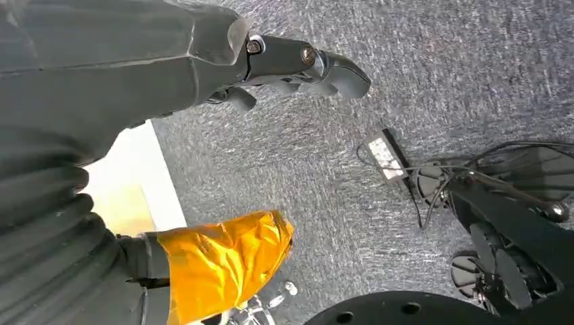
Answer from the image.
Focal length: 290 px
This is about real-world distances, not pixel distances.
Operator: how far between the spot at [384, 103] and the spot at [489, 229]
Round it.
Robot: around 35 centimeters
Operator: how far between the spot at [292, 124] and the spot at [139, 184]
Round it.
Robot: around 80 centimeters
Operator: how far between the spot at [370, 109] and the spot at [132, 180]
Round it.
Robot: around 102 centimeters
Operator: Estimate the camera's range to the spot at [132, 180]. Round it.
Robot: around 118 centimeters
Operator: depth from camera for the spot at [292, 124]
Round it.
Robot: around 77 centimeters
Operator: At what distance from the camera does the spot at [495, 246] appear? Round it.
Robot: around 29 centimeters
